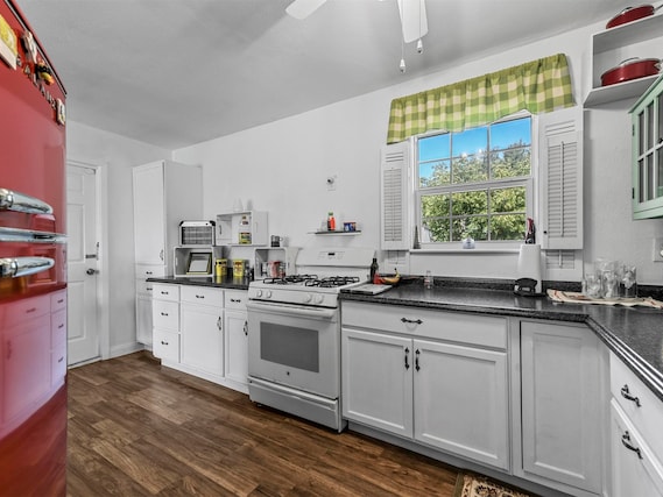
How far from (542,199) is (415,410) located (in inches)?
61.3

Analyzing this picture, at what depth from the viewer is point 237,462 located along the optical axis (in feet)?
6.27

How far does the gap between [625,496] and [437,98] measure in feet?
7.93

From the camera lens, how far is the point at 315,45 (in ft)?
7.11

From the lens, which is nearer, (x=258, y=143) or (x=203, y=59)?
(x=203, y=59)

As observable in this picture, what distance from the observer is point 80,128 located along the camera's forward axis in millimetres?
3518

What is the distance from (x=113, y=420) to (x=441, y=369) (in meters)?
2.36

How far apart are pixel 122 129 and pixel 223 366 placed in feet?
9.51

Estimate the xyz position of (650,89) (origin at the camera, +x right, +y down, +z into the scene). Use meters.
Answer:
(1.52, -0.76, 1.52)

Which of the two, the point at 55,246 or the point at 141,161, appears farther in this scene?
the point at 141,161

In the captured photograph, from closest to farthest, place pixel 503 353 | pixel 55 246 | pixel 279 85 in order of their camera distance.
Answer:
pixel 55 246 < pixel 503 353 < pixel 279 85

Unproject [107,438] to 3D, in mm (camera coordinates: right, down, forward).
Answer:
(-1488, 1265, 2173)

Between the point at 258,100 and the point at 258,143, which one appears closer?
the point at 258,100

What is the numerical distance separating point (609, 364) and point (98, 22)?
3196 millimetres

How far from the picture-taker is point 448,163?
8.38 feet

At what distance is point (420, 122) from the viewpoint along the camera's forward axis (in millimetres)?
2535

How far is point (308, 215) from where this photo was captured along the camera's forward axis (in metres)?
3.23

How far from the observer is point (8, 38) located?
0.81m

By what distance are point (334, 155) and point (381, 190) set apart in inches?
25.4

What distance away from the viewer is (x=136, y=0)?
178 centimetres

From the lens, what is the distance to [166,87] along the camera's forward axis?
109 inches

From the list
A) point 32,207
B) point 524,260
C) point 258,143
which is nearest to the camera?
point 32,207

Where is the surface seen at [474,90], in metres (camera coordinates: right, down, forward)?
(1.03, -1.14, 2.30)
